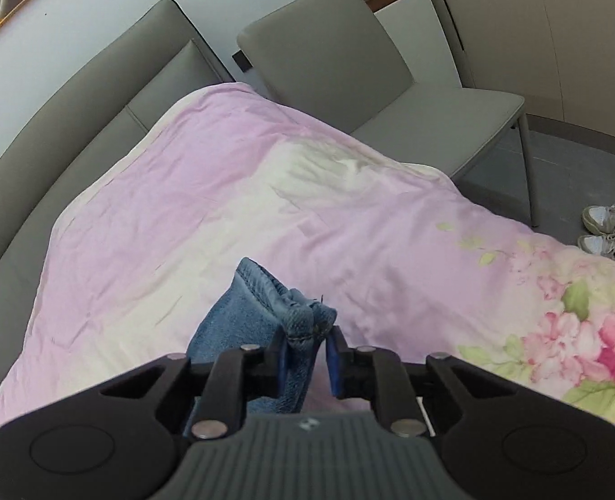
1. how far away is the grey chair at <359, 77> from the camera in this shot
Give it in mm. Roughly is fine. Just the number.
863
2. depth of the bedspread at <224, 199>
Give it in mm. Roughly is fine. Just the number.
592
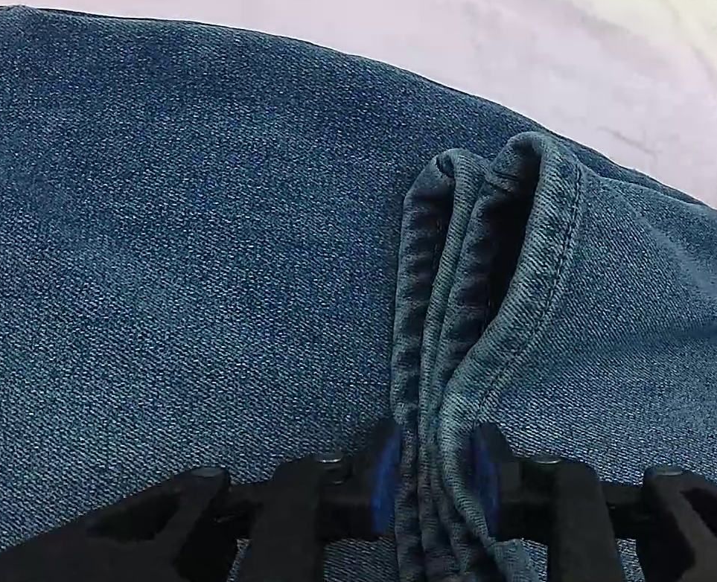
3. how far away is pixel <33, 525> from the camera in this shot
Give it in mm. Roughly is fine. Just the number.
116
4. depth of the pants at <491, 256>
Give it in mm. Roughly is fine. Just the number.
163
